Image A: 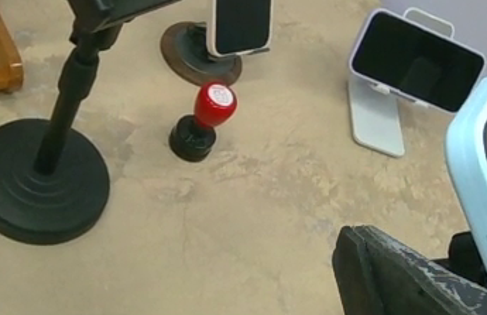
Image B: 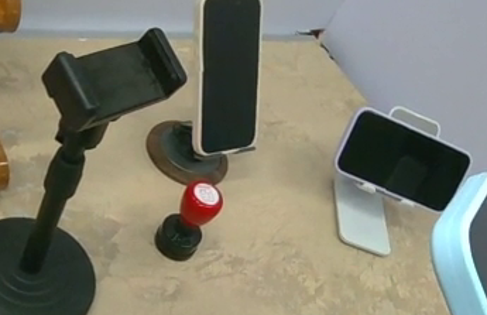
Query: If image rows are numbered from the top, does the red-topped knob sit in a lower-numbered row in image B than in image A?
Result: No
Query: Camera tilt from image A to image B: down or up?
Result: Up
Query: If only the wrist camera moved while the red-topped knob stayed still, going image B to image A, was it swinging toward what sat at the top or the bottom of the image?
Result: The bottom
